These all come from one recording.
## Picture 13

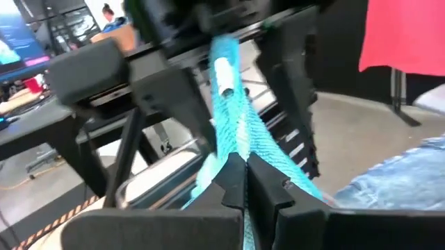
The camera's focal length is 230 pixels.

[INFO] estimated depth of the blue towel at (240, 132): 11.3 cm
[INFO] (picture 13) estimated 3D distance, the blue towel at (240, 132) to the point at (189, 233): 8.0 cm
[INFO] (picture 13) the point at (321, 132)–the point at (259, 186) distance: 166.9 cm
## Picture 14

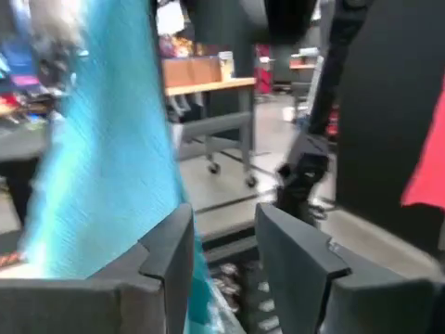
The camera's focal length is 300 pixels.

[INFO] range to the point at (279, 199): 54.6 cm
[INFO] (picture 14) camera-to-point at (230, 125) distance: 276.8 cm
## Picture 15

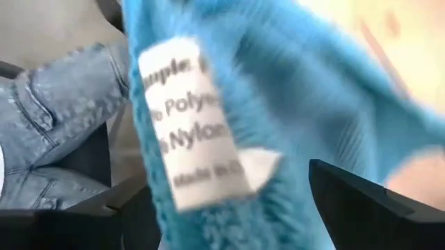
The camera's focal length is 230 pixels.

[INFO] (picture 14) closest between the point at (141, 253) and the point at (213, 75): the point at (141, 253)
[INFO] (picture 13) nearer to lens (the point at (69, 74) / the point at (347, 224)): the point at (347, 224)
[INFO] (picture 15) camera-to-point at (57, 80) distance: 33.2 cm
